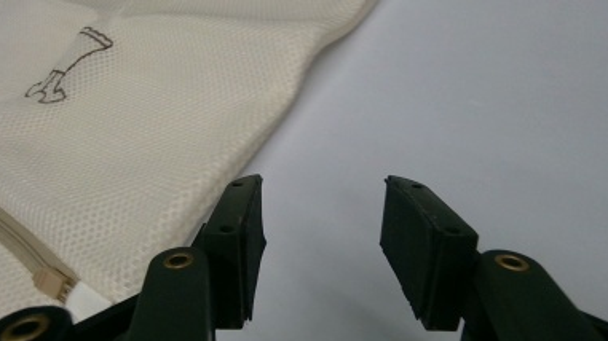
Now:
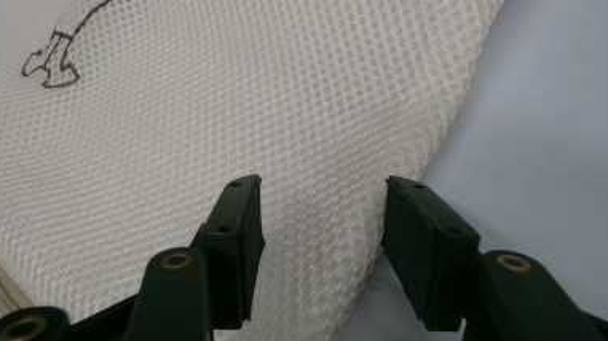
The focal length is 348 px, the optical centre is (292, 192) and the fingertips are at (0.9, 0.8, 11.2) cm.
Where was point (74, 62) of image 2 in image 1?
[63, 88]
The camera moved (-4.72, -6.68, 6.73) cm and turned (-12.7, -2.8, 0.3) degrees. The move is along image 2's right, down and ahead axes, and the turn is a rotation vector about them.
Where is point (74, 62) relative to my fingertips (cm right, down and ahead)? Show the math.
Match in image 1: (63, 88)
Lens distortion: small
Without the rotation = (63, 88) rotated by (12.7, 2.8, -0.3) degrees = (65, 3)
Disparity in y = 3 − 62 = -59 px
Pixels from centre = 3 − 192 = -189 px
Depth = (focal length × move down − pixels from centre × move ahead) ÷ disparity = (348 × (-6.68) − (-189) × 6.73) ÷ (-59) = (-2324.64 − (-1271.97)) ÷ (-59) = -1052.67 ÷ (-59) = 17.8 cm
Right of the camera ≈ -11.3 cm
Down from the camera ≈ -6.7 cm
From the fingertips = (right, down, depth) − fingertips = (-11.3, -6.7, 17.8) − (0.9, 0.8, 11.2) = (-12.2, -7.5, 6.6) cm
If I closed now, would that point be between the fingertips? no
